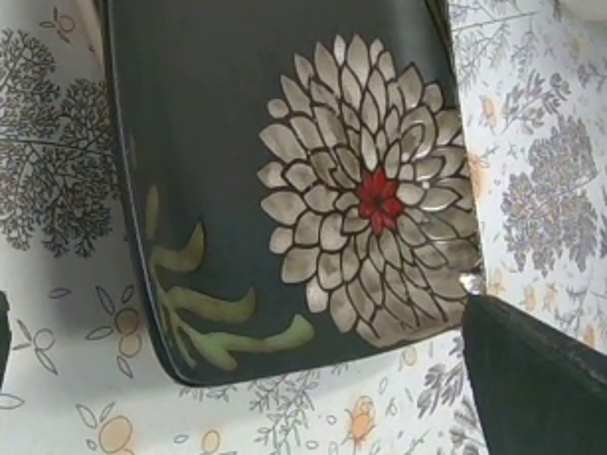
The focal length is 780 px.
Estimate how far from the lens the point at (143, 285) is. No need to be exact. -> roughly 0.20 m
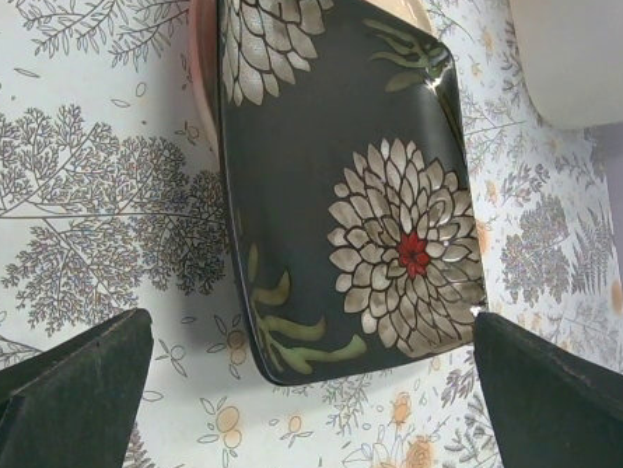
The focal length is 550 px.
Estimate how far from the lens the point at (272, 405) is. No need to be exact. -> roughly 0.27 m
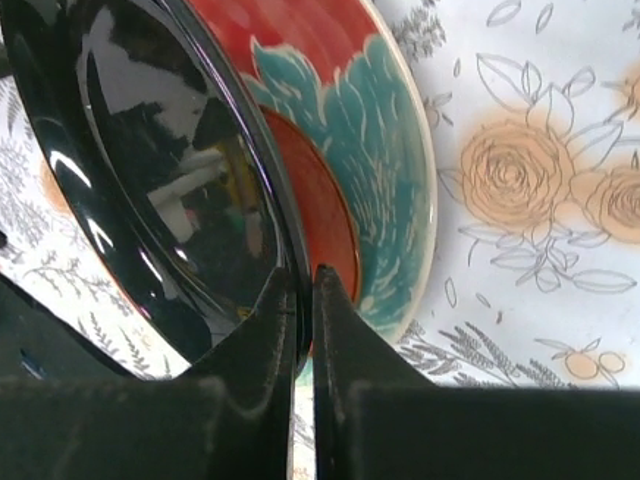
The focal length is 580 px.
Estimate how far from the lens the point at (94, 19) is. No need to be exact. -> roughly 0.17 m
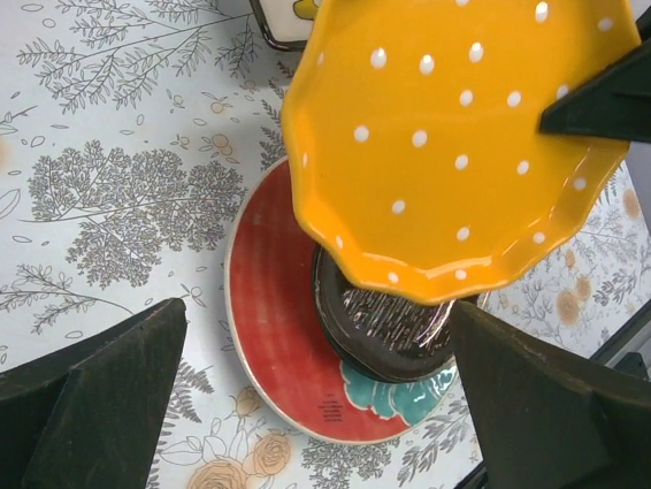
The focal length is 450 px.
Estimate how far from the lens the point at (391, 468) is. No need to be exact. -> roughly 0.34 m
